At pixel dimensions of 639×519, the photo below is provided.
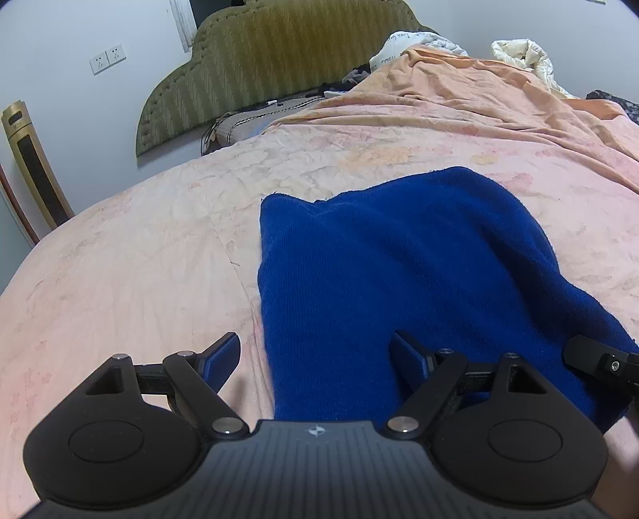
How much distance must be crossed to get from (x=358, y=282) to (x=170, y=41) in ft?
4.934

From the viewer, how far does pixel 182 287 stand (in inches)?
10.47

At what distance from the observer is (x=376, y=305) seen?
15.2 cm

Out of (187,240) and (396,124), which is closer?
(187,240)

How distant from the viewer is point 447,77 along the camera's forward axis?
56.0 centimetres

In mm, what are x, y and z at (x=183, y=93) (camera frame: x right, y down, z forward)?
(-604, -787, 1122)

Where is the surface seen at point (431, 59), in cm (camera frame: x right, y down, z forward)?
(30.0, -52.3, 59.0)

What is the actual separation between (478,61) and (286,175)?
0.612 m

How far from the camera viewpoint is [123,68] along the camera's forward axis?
3.065 ft

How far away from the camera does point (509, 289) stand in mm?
134

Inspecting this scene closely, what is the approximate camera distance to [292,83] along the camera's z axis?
133.3 cm

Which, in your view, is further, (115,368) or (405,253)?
(405,253)

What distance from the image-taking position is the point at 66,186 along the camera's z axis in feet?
3.426

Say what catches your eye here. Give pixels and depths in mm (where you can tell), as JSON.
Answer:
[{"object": "green padded headboard", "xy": [260, 60], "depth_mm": 1194}, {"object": "pink bedsheet", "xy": [120, 260], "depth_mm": 340}, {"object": "gold tower appliance", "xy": [32, 160]}, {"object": "blue knitted garment", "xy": [399, 256], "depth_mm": 182}]

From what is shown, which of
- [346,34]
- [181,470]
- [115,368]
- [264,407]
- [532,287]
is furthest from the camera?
[346,34]

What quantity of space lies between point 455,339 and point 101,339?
29.6cm

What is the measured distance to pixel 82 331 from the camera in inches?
9.64

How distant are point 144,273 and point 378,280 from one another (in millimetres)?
266
